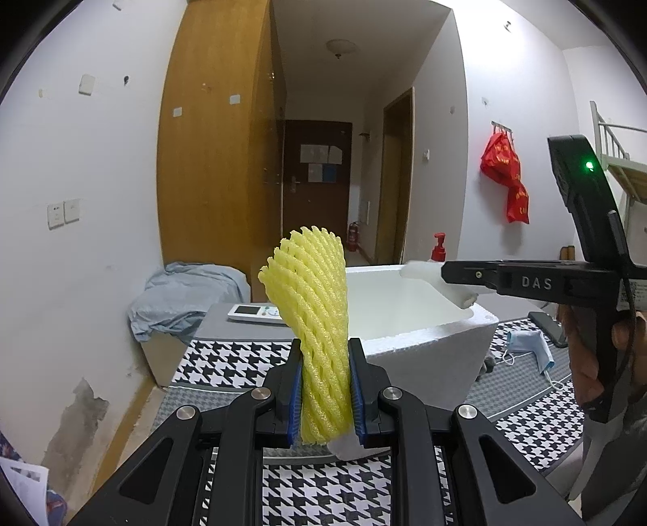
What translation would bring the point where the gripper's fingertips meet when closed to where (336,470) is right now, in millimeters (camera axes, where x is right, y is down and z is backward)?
(12, 167, -80)

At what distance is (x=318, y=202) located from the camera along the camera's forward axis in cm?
374.4

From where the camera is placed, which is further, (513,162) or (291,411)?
(513,162)

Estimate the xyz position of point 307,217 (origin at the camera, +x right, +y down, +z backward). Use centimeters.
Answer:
(-27.6, -100.1, -382.2)

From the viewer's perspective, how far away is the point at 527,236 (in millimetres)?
1399

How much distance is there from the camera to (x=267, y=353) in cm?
40.1

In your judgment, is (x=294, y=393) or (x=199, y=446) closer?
(x=199, y=446)

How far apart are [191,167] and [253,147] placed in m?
0.39

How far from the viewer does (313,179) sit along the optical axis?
360.2 centimetres

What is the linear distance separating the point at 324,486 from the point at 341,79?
3885mm

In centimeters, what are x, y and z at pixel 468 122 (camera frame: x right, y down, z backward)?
(86.3, -95.9, -108.6)

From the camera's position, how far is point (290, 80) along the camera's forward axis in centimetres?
264.1

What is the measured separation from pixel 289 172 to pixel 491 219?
3.02m

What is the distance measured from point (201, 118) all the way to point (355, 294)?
139.2 cm

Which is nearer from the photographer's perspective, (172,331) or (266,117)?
(172,331)

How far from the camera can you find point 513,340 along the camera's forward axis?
0.37 metres

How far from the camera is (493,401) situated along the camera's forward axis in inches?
11.13

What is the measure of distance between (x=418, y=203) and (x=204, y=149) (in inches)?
64.36

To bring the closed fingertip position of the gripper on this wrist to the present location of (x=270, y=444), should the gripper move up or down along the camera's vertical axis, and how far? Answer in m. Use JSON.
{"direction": "down", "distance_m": 0.018}

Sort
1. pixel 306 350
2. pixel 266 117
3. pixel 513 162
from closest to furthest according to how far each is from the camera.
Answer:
1. pixel 306 350
2. pixel 513 162
3. pixel 266 117

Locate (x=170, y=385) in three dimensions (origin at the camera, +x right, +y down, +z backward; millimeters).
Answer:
(-233, 156, -298)

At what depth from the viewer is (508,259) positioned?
1.45 metres

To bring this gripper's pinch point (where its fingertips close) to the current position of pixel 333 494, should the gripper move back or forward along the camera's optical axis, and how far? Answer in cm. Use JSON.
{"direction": "forward", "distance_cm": 5.2}

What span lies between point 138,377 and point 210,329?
1001mm

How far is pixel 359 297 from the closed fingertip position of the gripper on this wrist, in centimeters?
20.4

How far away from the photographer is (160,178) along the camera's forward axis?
3.755 feet

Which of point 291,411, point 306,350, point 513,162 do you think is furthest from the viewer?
point 513,162
